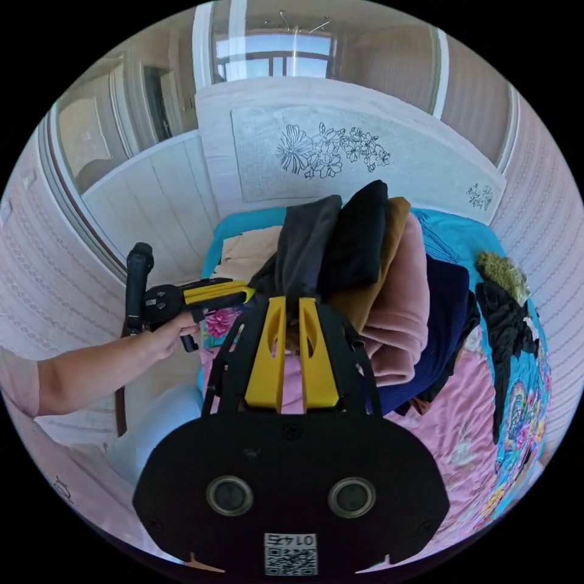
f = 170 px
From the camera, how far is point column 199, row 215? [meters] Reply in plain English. From where the picture was taken, point column 199, row 215 is about 0.614 metres away.
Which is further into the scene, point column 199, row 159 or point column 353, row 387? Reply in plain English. Of point column 199, row 159 and point column 353, row 387, the one sitting further away is point column 199, row 159.
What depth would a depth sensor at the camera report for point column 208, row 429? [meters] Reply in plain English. The z-distance from the camera to point column 208, row 429 is 0.042 metres.
